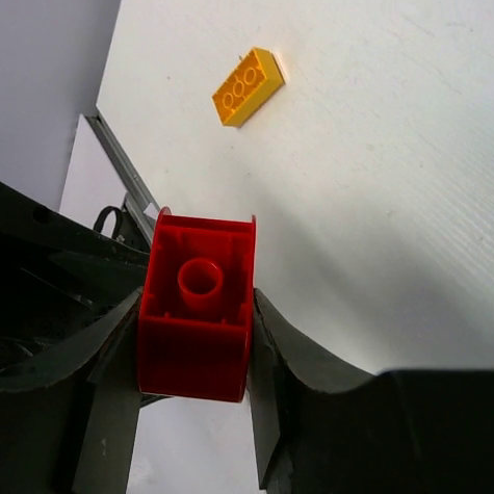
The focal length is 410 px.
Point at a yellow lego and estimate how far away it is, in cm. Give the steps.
Location: (256, 78)
Edge pixels: (219, 114), (273, 60)
Span in pixels = √((273 − 219)² + (114 − 60)²) = 76 px
Physical span ≈ 6.7 cm
Distance = focal length × physical span ÷ span in pixels = 410 × 6.7 ÷ 76 = 36.1 cm
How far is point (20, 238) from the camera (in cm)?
15.5
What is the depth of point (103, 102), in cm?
59.8
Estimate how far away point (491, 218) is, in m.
0.232
